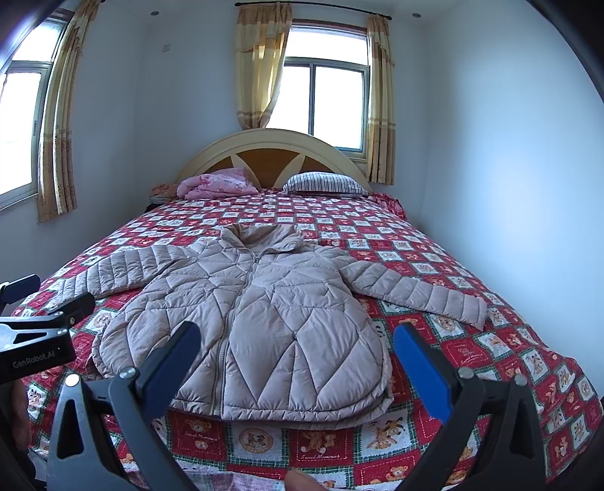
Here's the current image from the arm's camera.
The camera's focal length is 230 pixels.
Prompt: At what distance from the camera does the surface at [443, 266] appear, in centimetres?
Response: Looks like 64 cm.

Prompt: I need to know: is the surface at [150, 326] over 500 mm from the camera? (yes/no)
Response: no

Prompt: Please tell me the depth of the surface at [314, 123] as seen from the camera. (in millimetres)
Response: 1843 mm from the camera.

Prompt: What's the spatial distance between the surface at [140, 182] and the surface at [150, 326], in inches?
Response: Estimated: 88 in.

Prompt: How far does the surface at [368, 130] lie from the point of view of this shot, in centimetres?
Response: It's roughly 173 cm from the lens.

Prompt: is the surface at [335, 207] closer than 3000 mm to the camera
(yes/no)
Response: yes

